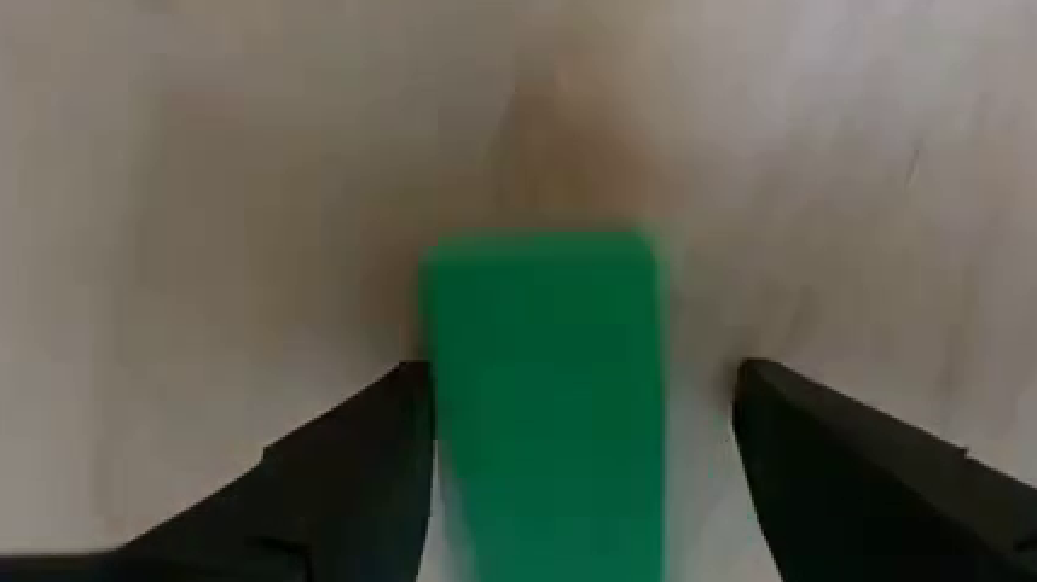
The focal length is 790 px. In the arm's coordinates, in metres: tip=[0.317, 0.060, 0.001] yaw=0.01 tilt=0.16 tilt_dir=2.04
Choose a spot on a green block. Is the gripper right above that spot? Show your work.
Green block: at (545, 435)
Spot straight below the gripper: (591, 392)
Offset right in the picture ≈ -0.006 m
Offset up in the picture ≈ -0.004 m
Picture right, in the arm's axes = (cos(yaw), sin(yaw)) = (cos(0.01), sin(0.01)) = (1.000, 0.010)
Picture up, in the arm's axes = (-sin(yaw), cos(yaw)) = (-0.010, 1.000)
Move = offset right · picture right + offset up · picture up = -0.006 · (1.000, 0.010) + (-0.004) · (-0.010, 1.000) = (-0.006, -0.004) m
Target = tip + move = (0.317, 0.060) + (-0.006, -0.004) = (0.311, 0.056) m
Distance to move = √((-0.006)² + (-0.004)²) = 0.007 m
Lined up (within 0.02 m)? 0.007 < 0.02, so yes
